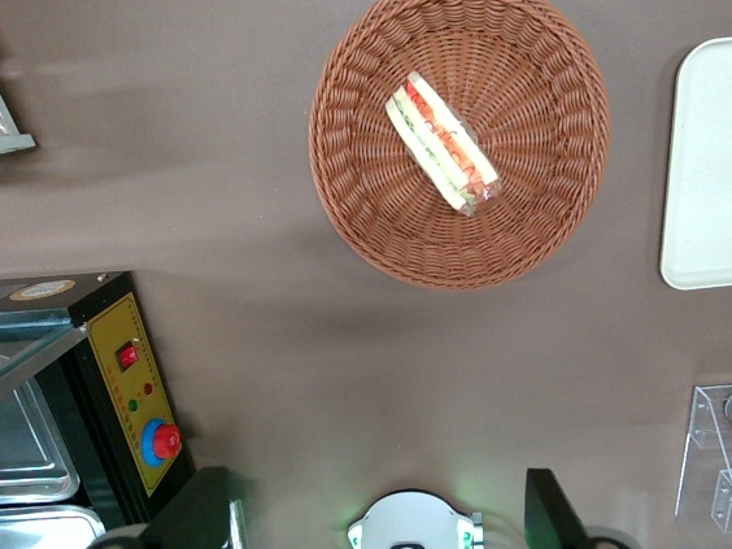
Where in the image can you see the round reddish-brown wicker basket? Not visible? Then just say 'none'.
<377, 230>
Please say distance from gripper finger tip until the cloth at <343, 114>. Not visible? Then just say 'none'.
none
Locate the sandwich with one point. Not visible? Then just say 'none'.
<444, 143>
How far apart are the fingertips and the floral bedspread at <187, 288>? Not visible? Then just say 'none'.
none
